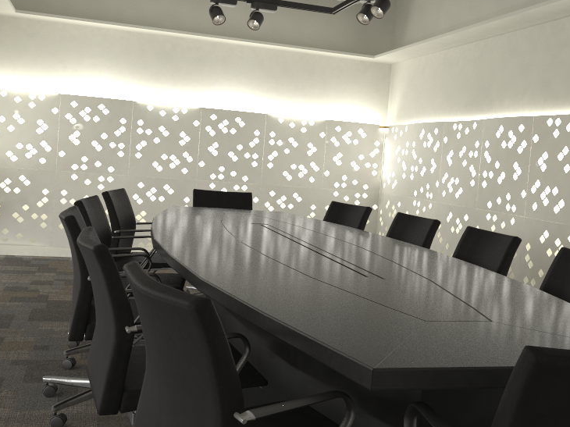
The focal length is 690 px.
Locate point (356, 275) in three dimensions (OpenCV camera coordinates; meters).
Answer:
(0.23, 0.20, 2.21)

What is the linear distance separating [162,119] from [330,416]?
4609 mm

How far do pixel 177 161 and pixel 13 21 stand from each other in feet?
5.90

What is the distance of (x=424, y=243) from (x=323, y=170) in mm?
3033

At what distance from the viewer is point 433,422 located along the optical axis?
1.25m

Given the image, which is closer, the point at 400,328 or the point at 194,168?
the point at 400,328

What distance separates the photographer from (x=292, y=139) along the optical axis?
6583 mm

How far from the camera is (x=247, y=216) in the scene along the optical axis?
4056 mm

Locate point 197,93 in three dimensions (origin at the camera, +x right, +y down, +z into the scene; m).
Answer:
(-0.79, -1.10, 6.31)

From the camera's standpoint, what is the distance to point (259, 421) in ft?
5.40

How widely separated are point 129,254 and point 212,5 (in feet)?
7.68

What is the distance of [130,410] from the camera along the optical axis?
185 centimetres

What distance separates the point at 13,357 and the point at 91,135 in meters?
3.06

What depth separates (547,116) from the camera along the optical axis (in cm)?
426

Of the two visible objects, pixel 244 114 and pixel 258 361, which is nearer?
pixel 258 361

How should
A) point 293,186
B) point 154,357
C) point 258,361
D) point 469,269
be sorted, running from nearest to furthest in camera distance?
point 154,357
point 258,361
point 469,269
point 293,186

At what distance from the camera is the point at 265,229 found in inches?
136

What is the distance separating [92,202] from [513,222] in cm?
280

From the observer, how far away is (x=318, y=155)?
21.4 ft

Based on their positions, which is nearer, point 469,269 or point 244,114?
point 469,269

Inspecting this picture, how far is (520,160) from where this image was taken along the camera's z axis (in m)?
4.50

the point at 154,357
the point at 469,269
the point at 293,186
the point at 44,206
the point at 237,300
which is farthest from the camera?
the point at 293,186

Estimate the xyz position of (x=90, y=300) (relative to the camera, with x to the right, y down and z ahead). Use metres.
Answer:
(-0.69, 0.31, 2.47)
